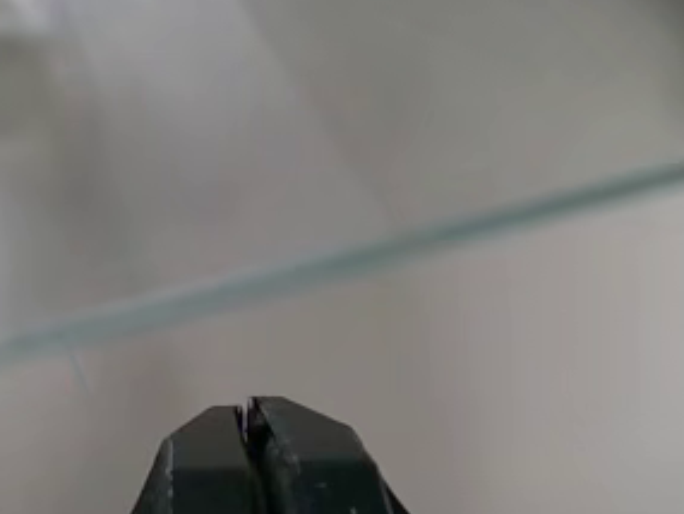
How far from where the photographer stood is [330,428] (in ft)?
0.274

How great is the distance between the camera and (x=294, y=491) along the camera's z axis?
0.071 meters

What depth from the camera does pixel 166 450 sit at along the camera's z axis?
7.8cm

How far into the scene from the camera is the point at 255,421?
86 mm

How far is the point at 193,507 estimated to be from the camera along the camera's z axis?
6.9 centimetres
